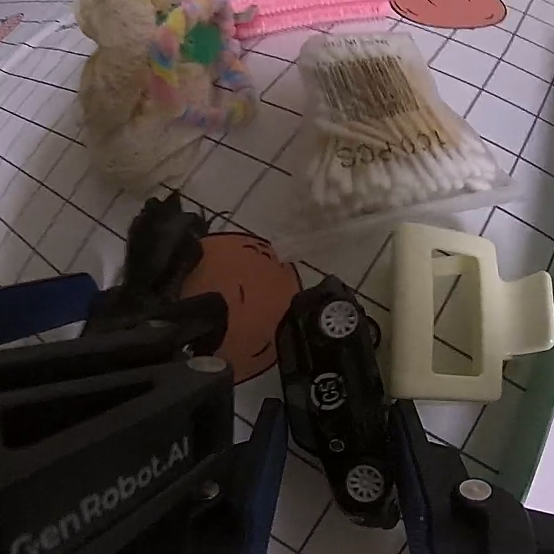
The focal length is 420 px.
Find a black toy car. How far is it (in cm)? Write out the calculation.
Location: (334, 397)
Edges: (288, 412), (386, 398)
Apparent span = √((386 − 288)² + (412 − 398)²) = 99 px
True span ≈ 2.7 cm
Depth = focal length × true span ÷ apparent span = 420 × 2.7 ÷ 99 = 11.5 cm
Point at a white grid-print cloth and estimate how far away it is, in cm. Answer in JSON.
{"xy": [18, 208], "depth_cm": 18.4}
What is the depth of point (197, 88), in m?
0.157
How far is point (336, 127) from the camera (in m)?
0.136
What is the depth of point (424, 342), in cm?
12.0
